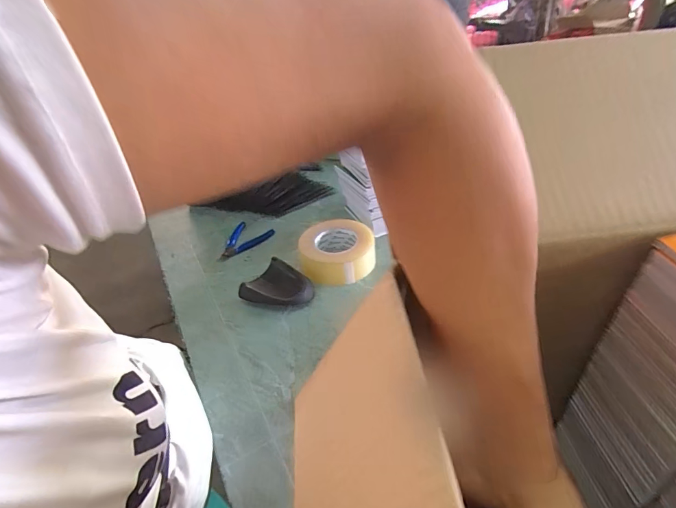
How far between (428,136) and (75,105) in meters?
0.12

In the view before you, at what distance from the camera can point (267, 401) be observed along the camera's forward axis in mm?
494

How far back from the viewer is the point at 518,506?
0.625 feet

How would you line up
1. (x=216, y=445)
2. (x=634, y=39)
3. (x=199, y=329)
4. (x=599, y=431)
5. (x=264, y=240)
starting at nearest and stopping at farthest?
(x=634, y=39) → (x=599, y=431) → (x=216, y=445) → (x=199, y=329) → (x=264, y=240)

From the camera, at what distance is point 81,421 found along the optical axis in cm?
17.8

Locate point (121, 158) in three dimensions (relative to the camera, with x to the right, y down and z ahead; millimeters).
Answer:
(-62, -27, 111)

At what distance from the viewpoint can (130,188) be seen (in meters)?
0.12

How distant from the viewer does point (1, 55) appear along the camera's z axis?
0.292ft

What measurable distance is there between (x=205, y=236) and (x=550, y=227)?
749 millimetres

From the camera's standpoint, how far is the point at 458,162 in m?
0.16

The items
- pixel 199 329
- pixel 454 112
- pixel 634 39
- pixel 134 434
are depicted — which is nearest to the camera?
pixel 454 112

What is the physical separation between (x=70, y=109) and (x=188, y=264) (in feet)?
2.30

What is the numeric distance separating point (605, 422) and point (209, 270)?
0.64 metres

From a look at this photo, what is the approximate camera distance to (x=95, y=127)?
0.10 metres

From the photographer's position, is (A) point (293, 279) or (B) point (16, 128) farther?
(A) point (293, 279)

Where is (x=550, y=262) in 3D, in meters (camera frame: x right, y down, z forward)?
(0.136, 0.005, 0.246)

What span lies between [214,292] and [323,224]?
235mm

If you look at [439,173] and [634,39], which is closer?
[439,173]

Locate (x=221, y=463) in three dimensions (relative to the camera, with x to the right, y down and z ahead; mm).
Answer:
(-132, 238, 437)

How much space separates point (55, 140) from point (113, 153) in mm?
13

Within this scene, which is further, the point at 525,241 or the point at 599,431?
the point at 599,431

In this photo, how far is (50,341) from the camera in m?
0.16

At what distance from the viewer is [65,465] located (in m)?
0.18
